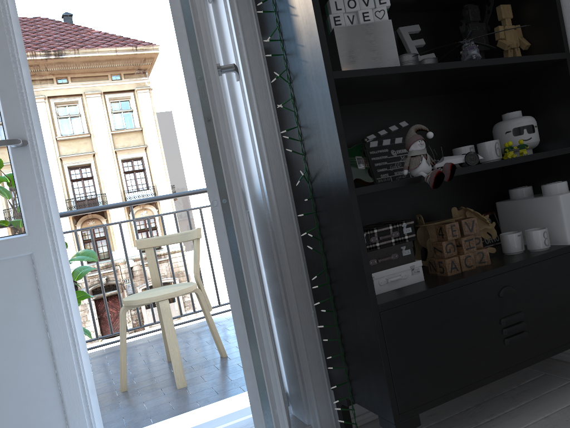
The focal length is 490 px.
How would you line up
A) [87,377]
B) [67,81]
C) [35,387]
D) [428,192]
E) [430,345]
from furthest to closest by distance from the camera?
[67,81], [428,192], [87,377], [35,387], [430,345]

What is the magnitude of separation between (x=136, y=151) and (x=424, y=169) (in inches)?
917

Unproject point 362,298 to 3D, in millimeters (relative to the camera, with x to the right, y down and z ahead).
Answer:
(202, 211, 1287)

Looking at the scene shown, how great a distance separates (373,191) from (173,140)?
44.8 m

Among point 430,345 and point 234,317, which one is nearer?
point 234,317

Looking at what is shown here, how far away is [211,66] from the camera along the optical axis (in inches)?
42.5

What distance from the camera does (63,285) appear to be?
1.46 m

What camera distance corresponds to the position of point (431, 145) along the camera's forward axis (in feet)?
5.83

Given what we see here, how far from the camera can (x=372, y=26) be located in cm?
136

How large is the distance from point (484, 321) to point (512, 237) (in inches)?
13.2

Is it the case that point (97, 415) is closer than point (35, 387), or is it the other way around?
point (35, 387)

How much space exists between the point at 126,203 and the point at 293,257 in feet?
7.46

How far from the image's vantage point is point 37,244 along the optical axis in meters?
1.43

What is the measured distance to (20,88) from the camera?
144cm

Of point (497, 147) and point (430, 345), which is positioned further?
point (497, 147)

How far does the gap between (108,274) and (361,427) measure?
22.4m

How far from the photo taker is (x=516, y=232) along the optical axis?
1.62m

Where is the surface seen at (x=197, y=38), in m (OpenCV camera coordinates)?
(-0.19, -0.39, 1.08)

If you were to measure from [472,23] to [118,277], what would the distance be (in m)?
22.6

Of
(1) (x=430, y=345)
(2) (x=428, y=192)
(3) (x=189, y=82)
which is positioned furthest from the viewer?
(2) (x=428, y=192)

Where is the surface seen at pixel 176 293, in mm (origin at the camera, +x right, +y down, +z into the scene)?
(-526, 369, 2399)

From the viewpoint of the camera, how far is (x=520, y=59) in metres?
1.51

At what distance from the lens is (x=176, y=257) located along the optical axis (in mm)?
23586
